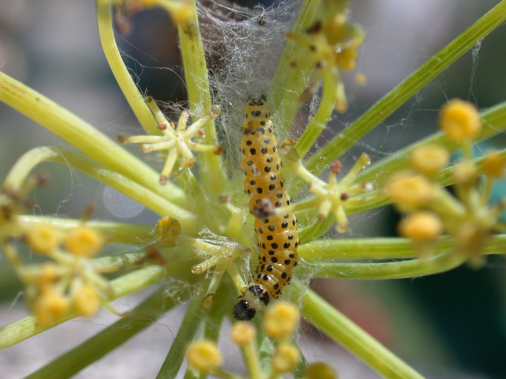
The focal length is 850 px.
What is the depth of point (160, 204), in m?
0.064
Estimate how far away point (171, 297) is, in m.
0.065
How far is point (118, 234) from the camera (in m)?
0.064
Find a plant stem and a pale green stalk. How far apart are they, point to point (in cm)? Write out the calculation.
Plant stem: at (389, 269), depth ≈ 6.1 cm
Pale green stalk: at (102, 176), depth ≈ 6.2 cm
Gap across the image ≈ 2.2 cm
Depth gap = 6.2 - 6.1 = 0.1 cm
Distance = √(gap across the image² + depth gap²) = √(2.2² + 0.1²) = 2.2 cm
